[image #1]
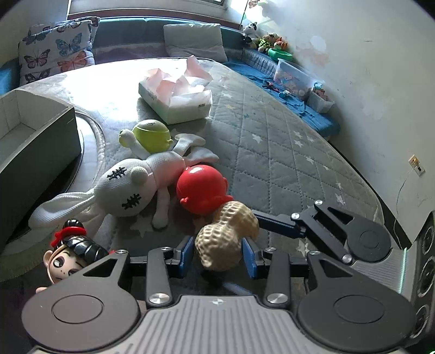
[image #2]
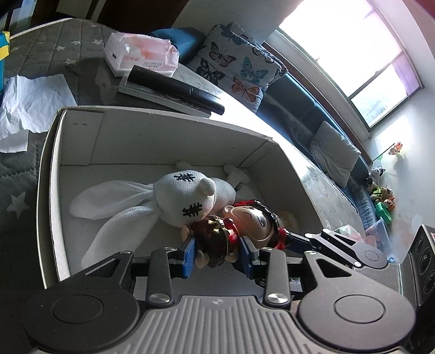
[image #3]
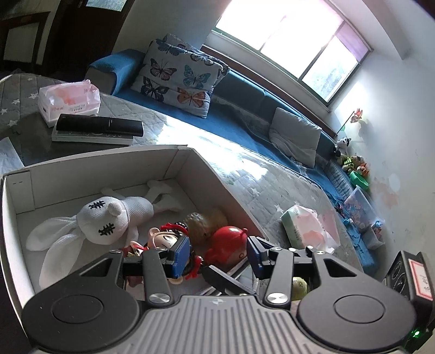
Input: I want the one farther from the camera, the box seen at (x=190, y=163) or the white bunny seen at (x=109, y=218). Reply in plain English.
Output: The box is the farther one.
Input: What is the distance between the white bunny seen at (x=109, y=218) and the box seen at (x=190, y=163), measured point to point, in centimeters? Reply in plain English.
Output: Somewhere around 17.1 cm.
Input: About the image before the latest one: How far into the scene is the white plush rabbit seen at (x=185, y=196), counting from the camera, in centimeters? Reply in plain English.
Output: Approximately 15.9 cm.
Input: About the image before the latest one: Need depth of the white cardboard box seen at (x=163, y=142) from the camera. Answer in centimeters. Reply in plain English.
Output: 18.8 cm from the camera.
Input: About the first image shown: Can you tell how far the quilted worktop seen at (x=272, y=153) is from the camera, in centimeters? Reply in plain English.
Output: The depth is 32.9 cm.
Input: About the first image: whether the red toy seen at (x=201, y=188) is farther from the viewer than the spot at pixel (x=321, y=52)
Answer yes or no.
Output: no
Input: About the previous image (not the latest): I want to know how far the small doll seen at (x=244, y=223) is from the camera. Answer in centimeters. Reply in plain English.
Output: Close to 16.7 cm.
